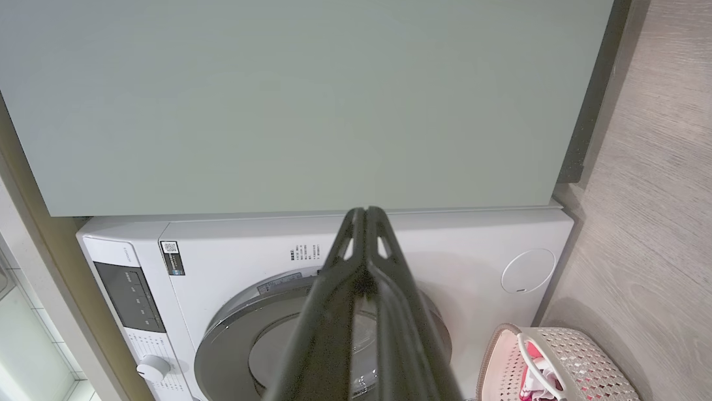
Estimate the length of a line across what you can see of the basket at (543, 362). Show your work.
Real size ≈ 23.9 cm
Edge pixels: (483, 362), (613, 362)
Size in pixels = 613 - 483 = 130 px
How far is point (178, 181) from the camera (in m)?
0.464
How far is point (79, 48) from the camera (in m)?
0.374
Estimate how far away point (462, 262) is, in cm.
59.4
